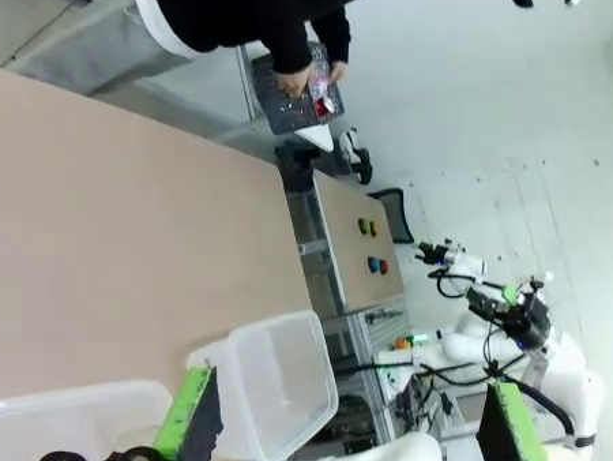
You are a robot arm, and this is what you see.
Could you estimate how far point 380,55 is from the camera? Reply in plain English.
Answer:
The camera is separated from point 380,55 by 2908 mm.
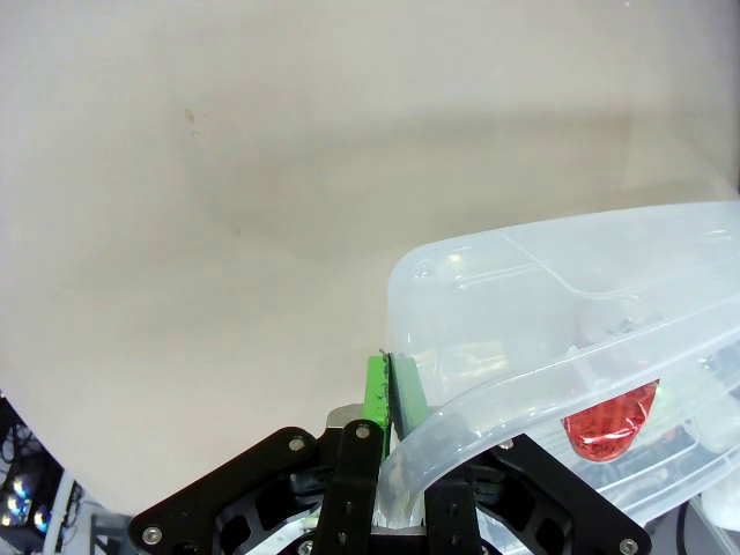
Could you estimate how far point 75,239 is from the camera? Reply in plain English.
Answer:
The camera is separated from point 75,239 by 270 mm.
